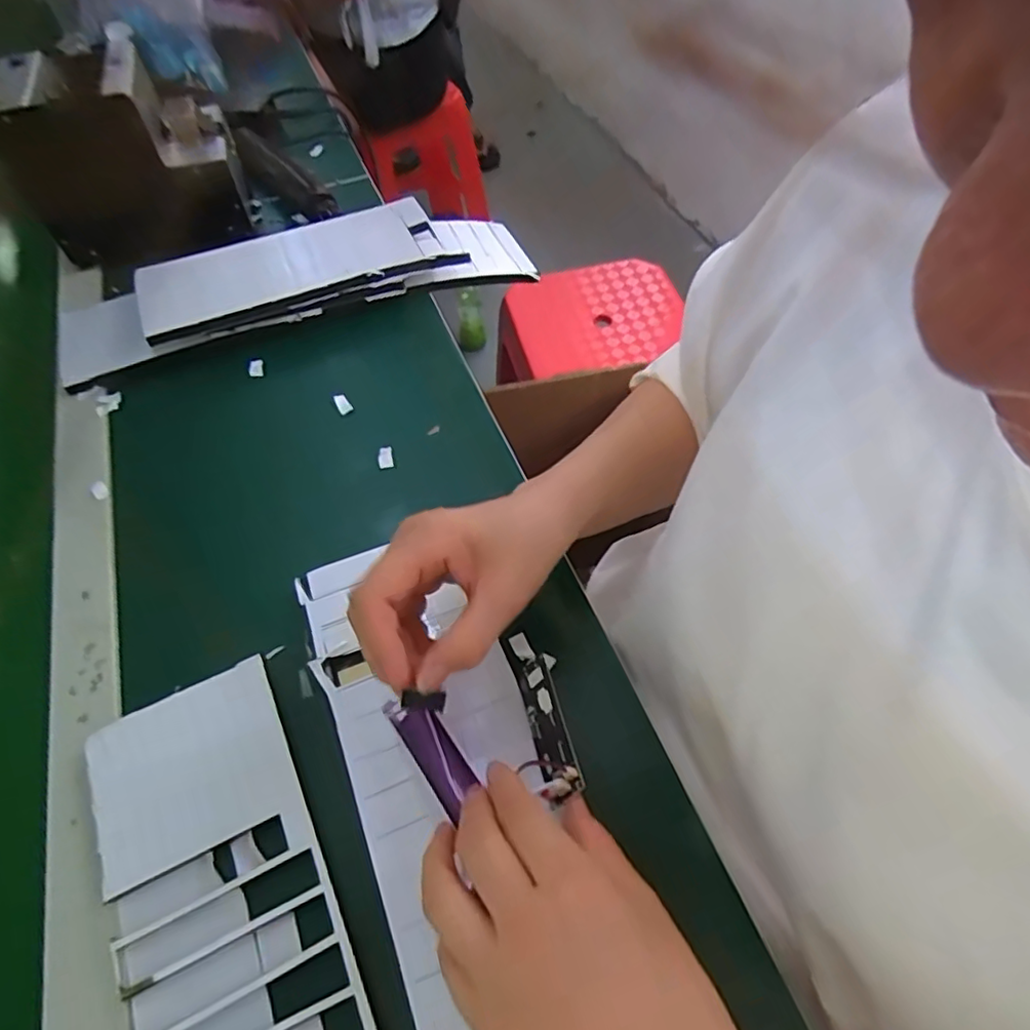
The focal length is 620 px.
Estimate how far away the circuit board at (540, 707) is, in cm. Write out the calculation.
Edges: (517, 633), (557, 806)
True span ≈ 10.2 cm
Span in pixels = √((557 - 517)² + (806 - 633)²) = 178 px
Depth = focal length × true span / span in pixels = 620 × 10.2 / 178 = 35.5 cm
